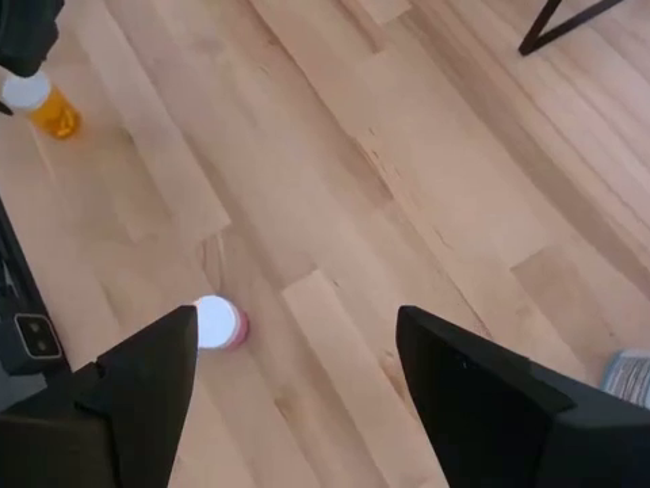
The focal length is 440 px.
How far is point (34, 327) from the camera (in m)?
0.381
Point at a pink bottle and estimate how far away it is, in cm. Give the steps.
Position in the image: (220, 326)
Endpoints: (221, 296), (221, 349)
Span in the image = 349 - 296 = 53 px
Physical span ≈ 3.8 cm
Distance from the camera = focal length × physical span / span in the image = 440 × 3.8 / 53 = 31.5 cm
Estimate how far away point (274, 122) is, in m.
0.438
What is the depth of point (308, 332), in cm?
38.3
